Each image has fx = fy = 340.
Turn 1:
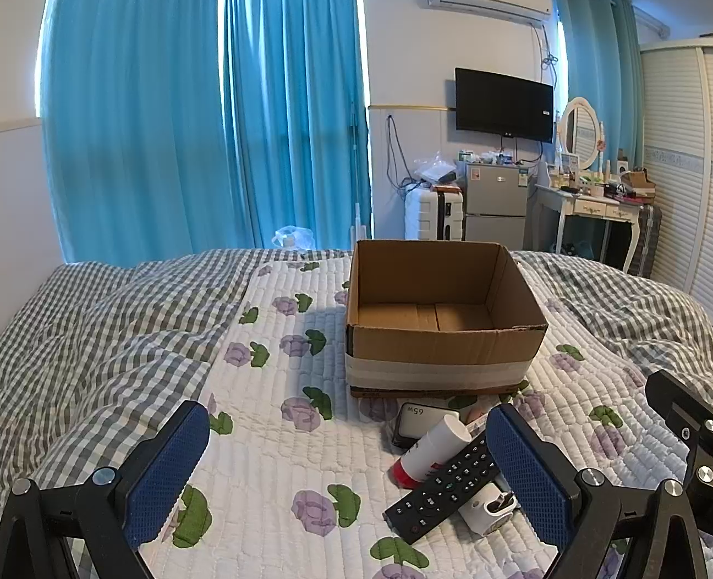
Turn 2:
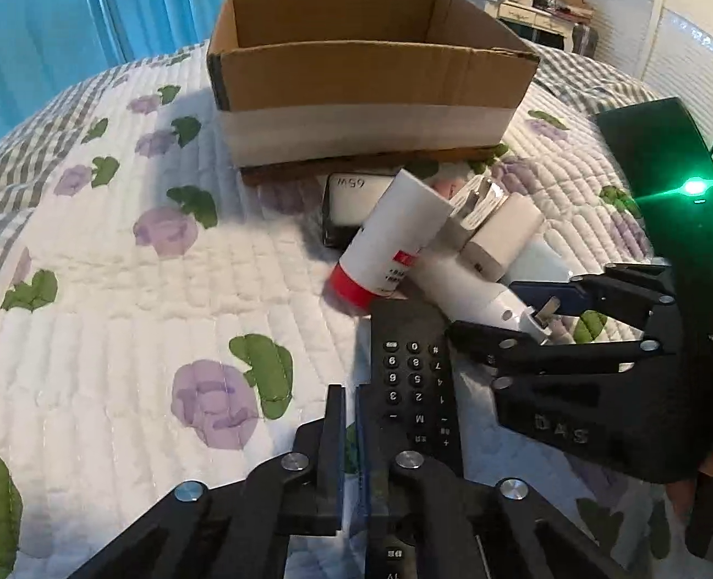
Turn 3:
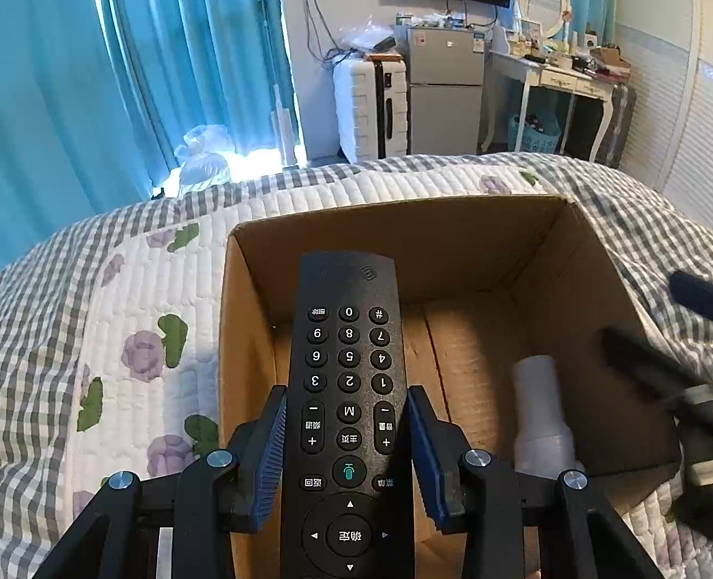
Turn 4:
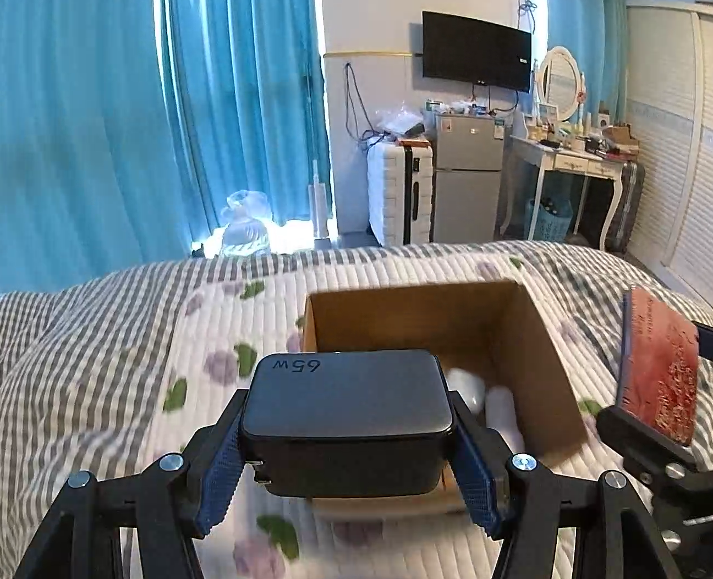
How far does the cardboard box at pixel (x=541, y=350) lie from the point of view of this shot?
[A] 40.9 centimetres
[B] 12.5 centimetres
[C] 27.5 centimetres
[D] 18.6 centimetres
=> C
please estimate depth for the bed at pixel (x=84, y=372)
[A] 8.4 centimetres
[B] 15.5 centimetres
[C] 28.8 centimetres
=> C
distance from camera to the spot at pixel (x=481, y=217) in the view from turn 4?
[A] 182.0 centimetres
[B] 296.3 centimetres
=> A
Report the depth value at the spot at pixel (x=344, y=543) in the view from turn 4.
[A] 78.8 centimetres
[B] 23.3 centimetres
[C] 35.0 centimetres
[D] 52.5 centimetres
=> B
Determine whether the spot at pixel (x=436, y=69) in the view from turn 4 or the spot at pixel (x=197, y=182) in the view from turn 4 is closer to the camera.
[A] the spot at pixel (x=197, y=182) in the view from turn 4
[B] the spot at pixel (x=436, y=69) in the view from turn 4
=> B
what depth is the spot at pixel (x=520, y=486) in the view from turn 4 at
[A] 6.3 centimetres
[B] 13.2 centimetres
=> A
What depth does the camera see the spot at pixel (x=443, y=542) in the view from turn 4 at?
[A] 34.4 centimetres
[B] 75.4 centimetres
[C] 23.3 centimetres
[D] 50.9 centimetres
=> C
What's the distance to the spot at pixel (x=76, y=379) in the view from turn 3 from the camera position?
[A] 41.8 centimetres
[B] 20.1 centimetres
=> B
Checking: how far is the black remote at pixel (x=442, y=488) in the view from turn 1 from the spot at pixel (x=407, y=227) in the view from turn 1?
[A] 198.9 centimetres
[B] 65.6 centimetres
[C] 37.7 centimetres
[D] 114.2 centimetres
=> A
